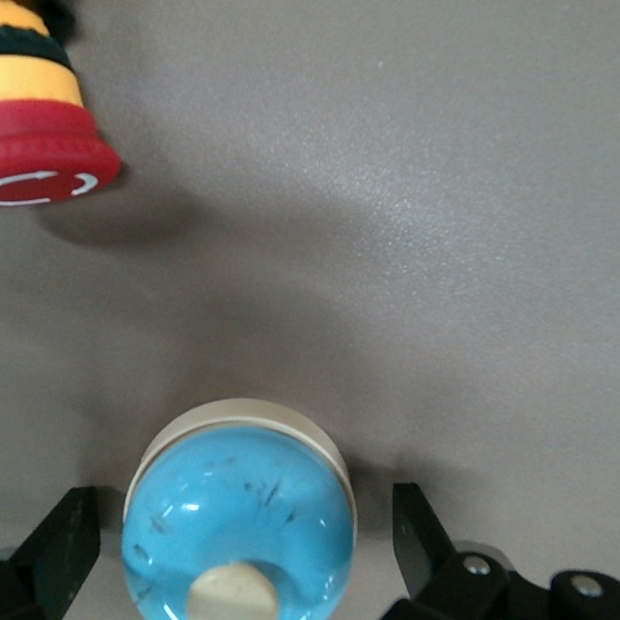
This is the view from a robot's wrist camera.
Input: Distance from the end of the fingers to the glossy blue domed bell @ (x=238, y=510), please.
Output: It measures 5.6cm.
